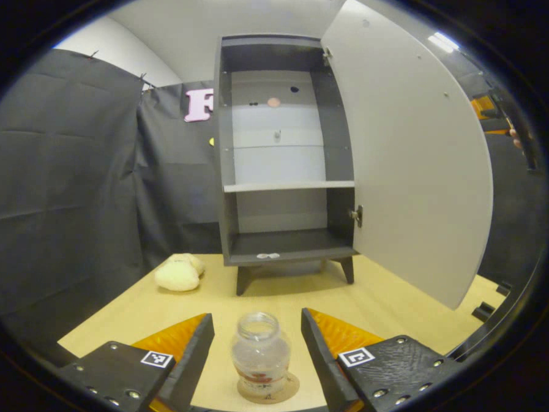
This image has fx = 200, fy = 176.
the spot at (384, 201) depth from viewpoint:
39.3cm
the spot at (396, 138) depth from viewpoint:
32.0cm
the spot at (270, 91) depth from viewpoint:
73.6cm
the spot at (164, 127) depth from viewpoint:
102.8cm
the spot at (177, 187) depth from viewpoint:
103.4cm
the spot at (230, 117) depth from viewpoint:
66.7cm
